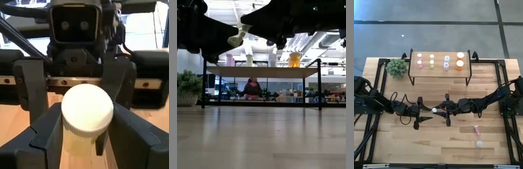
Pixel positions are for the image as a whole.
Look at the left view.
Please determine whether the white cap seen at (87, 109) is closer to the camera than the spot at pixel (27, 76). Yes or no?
yes

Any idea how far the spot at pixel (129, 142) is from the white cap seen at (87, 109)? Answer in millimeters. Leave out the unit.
26

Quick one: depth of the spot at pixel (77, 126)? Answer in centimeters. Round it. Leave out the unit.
9

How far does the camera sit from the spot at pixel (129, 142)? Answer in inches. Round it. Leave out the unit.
3

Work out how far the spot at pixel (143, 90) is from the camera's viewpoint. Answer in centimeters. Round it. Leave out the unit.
18

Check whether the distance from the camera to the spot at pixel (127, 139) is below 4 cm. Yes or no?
no

